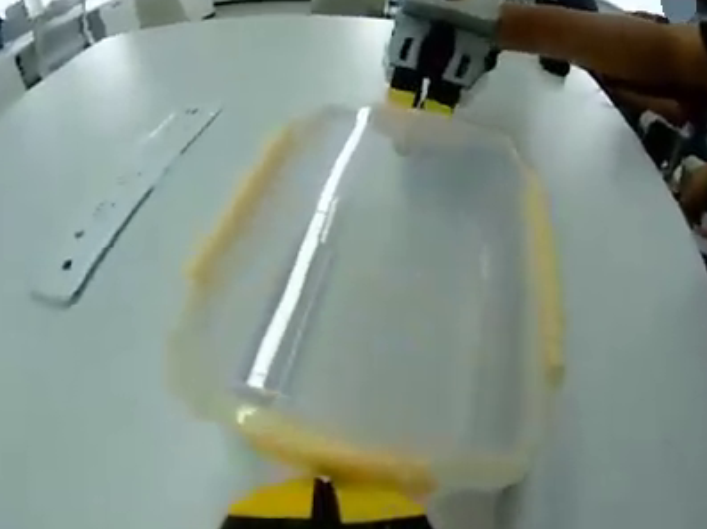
**Question:** Distance from camera to the spot at pixel (599, 113): does it exceed 7.7 in? Write 1 for yes and 0 for no.
**Answer:** 1

**Question:** Depth of the spot at pixel (50, 268) from the viewer?
**Answer:** It's about 9.1 in away.

**Question:** What's the distance from my viewpoint to the spot at pixel (360, 439)?
**Answer:** Somewhere near 6.9 in.

**Question:** How far away from the viewer does the spot at pixel (483, 180) sit?
**Answer:** Around 12.4 in.

**Question:** Give me the difference in range between the spot at pixel (230, 439) and the spot at pixel (355, 460), the first being farther.
**Answer:** My estimate is 2.9 in.

